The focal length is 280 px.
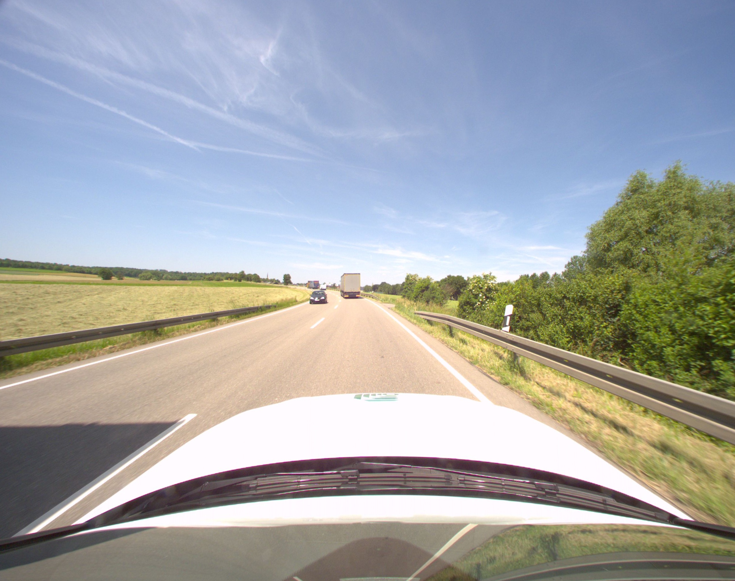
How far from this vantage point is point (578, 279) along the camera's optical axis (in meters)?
9.72

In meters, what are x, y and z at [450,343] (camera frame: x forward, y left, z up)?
(7.44, -2.10, -1.46)

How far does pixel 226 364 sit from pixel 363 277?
36.9 metres

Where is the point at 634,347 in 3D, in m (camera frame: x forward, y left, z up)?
(7.02, -6.69, -1.47)

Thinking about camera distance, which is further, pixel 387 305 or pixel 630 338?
pixel 387 305

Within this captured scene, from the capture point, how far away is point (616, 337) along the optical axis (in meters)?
9.29

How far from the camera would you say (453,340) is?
763 cm

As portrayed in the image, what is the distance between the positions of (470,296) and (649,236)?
19729 millimetres

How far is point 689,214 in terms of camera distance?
23.1m

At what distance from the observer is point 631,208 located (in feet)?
86.3

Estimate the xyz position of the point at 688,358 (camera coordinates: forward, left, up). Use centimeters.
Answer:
(589, -676, -147)

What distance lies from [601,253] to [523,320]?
2151 cm

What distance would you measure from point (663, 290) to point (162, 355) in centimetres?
1264

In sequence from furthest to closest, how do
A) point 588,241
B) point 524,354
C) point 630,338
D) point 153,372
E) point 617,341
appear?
point 588,241
point 617,341
point 630,338
point 153,372
point 524,354

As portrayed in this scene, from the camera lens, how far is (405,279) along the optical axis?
3668cm

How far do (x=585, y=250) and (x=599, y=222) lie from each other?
3184 mm

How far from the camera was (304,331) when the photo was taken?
10.4m

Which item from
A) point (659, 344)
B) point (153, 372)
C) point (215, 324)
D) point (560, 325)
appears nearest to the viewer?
point (153, 372)

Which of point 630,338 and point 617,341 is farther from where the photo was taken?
point 617,341

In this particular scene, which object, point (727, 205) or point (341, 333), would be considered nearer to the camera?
point (341, 333)

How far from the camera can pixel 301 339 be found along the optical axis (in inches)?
341

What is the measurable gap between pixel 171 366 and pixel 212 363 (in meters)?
0.75

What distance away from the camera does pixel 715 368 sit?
5.21m
